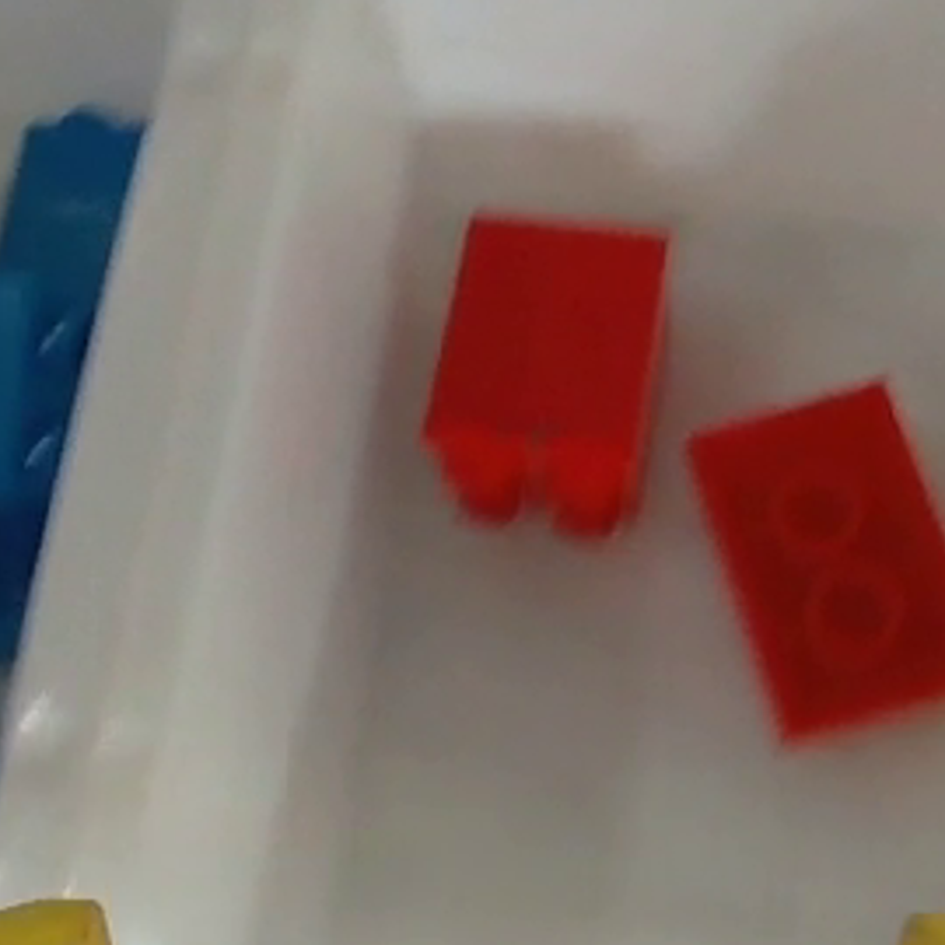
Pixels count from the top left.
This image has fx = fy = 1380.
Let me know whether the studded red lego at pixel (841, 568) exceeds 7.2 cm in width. No.
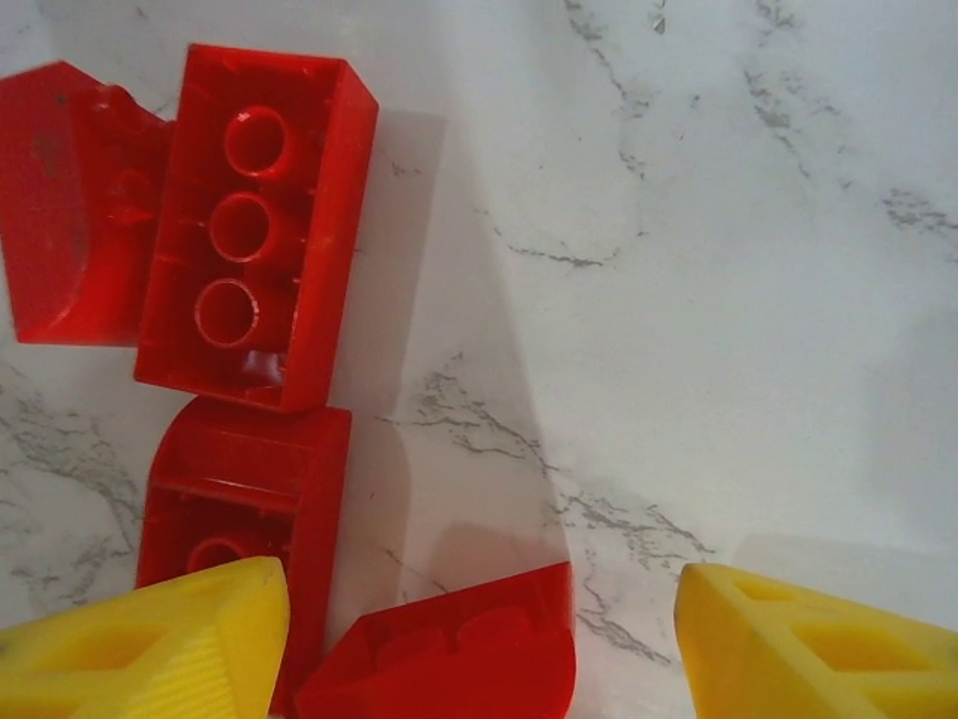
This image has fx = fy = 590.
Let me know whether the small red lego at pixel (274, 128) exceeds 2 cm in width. Yes.
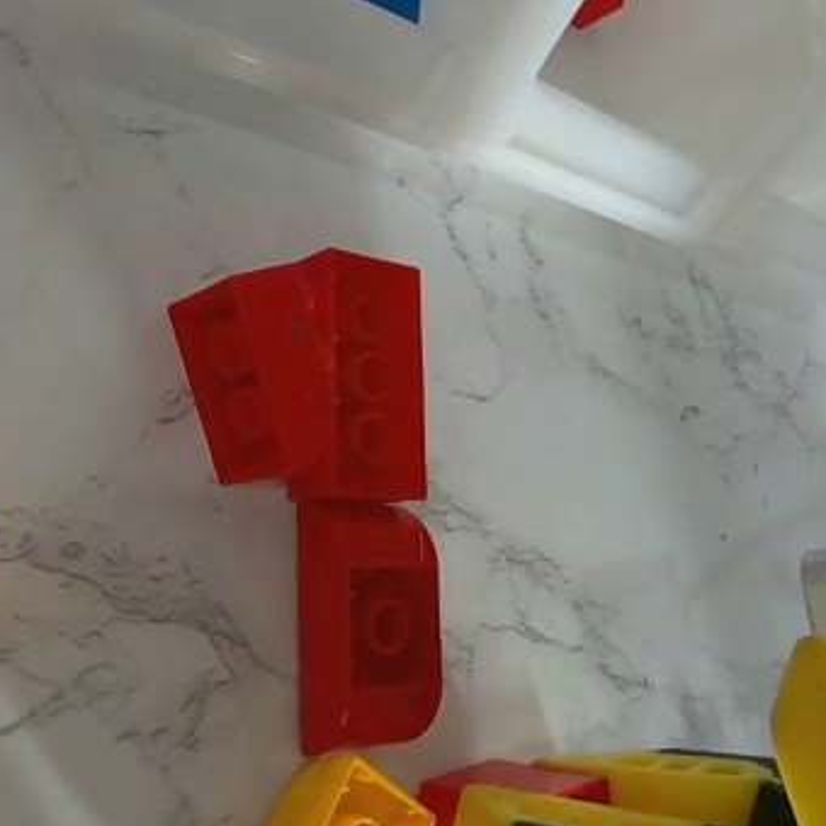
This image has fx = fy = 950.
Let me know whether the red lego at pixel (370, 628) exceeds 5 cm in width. No.
